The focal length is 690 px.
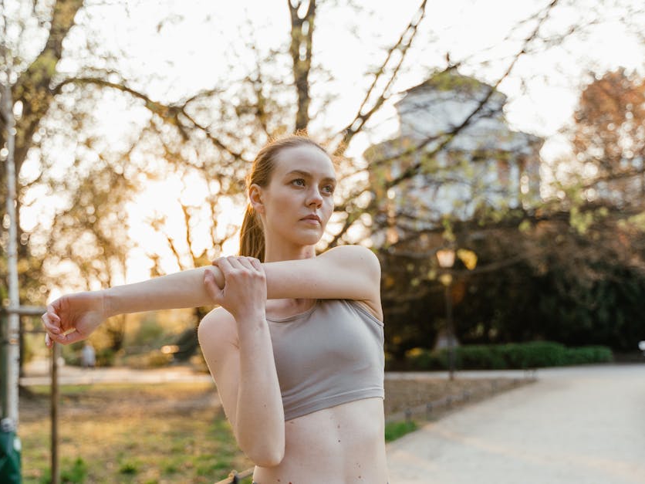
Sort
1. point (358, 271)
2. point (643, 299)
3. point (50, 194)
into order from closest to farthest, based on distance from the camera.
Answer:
point (358, 271) < point (50, 194) < point (643, 299)

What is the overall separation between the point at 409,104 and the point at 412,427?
201 inches

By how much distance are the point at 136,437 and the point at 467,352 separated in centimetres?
1683

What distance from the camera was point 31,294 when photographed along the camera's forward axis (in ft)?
65.7

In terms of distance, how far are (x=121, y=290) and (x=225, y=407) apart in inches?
15.3

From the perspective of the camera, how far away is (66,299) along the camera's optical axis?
56.8 inches

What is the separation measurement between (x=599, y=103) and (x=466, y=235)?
3.77m

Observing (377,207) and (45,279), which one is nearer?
(377,207)

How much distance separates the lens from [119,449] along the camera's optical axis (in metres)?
10.4

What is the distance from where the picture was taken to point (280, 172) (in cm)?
172

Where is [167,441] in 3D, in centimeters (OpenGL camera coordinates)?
(-249, -319, -1098)

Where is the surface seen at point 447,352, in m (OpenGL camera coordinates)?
(4.73, -4.17, -26.12)

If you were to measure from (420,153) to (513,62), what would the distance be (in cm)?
215

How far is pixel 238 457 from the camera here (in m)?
9.23

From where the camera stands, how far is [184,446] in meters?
10.3

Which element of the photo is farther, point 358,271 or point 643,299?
point 643,299

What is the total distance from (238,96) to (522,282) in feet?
66.5

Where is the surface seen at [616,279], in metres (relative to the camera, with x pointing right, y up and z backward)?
(11.15, -1.43, -26.34)

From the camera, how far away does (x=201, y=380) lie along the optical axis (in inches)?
1044

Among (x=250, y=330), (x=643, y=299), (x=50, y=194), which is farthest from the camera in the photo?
(x=643, y=299)

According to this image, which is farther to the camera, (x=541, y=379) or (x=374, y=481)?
(x=541, y=379)

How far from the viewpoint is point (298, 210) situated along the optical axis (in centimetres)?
170

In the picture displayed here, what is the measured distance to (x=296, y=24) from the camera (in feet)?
30.0
